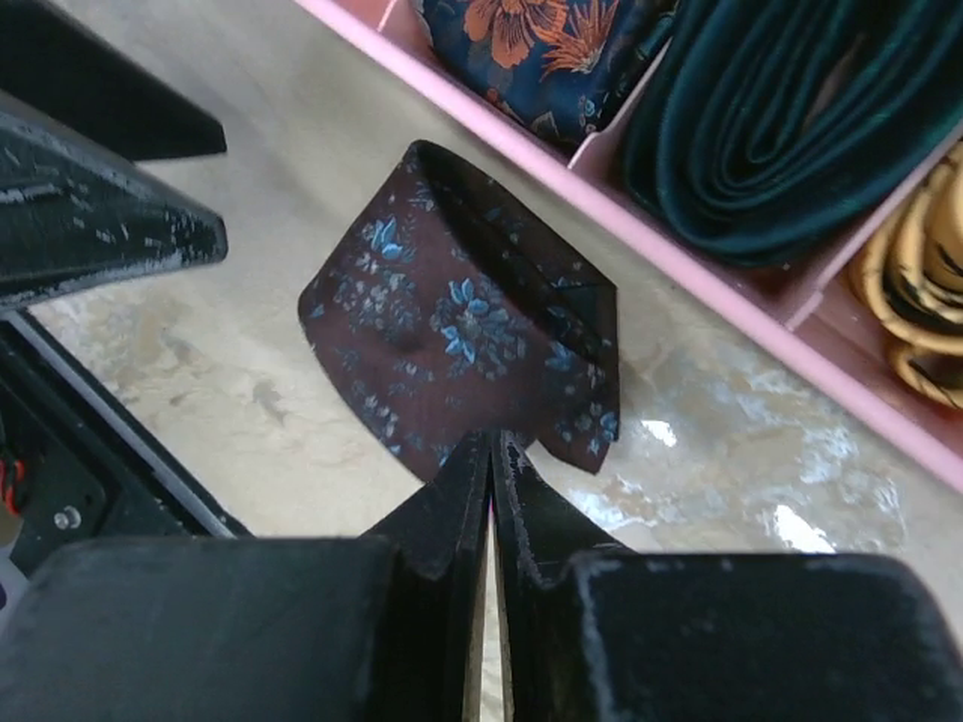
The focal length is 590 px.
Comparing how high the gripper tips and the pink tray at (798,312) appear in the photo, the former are lower.
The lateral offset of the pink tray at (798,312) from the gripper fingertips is 2.6 inches to the right.
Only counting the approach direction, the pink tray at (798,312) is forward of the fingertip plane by 0.3 inches.
